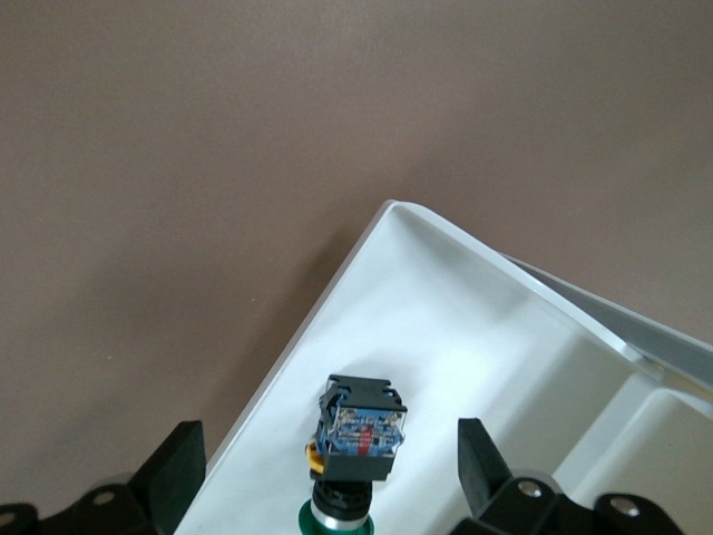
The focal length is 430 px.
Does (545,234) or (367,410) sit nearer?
(367,410)

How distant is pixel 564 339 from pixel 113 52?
289 mm

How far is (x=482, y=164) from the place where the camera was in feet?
0.94

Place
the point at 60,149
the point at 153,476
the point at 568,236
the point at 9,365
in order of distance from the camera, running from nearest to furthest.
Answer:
the point at 153,476
the point at 60,149
the point at 9,365
the point at 568,236

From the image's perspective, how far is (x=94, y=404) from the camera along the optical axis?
281 millimetres

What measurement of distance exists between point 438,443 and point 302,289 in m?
0.13

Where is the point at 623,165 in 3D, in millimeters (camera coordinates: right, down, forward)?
(191, -75, 310)

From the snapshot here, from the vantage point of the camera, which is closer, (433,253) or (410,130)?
(433,253)

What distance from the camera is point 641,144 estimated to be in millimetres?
307

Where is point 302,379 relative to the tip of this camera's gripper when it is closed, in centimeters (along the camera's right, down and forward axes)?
(-1.6, -0.7, 4.3)

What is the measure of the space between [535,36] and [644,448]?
24.1 centimetres

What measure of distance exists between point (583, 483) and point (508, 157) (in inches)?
7.89

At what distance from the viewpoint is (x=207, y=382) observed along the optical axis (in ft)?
0.96

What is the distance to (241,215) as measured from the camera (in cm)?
26.6

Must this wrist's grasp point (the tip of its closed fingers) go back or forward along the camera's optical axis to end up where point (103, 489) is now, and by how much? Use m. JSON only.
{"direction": "back", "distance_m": 0.060}

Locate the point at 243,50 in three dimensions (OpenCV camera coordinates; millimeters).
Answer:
(-65, -123, 240)

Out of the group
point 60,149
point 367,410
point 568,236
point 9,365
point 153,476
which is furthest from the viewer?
point 568,236

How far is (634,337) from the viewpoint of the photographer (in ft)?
0.56

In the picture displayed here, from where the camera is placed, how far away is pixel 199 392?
294 millimetres

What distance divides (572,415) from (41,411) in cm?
31.5

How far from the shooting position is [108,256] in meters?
0.26

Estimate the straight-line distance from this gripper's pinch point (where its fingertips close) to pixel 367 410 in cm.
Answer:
3.3

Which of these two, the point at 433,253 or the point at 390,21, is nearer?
the point at 433,253

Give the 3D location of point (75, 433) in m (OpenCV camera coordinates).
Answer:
(-0.189, 0.109, 0.284)

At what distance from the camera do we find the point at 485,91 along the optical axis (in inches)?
10.79

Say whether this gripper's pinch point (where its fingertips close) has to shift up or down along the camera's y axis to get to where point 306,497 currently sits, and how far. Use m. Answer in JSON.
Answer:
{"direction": "down", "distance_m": 0.061}

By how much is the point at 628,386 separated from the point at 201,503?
0.647 feet
